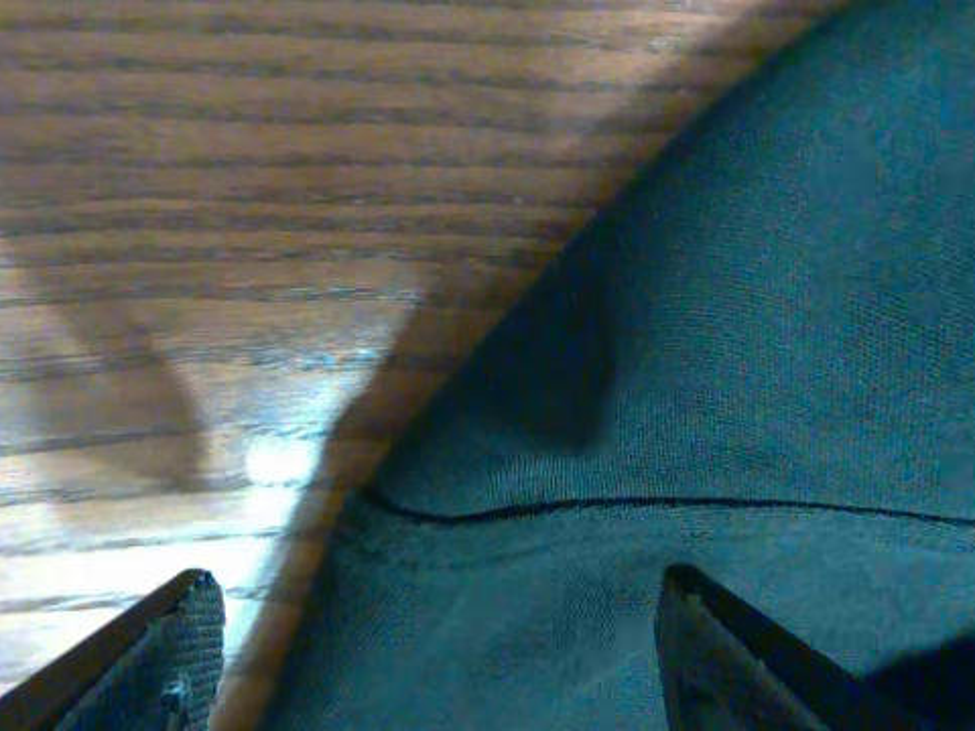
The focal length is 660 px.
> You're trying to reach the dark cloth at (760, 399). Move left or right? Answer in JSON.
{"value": "right"}
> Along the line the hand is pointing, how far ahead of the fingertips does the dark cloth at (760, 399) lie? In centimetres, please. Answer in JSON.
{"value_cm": 2.6}
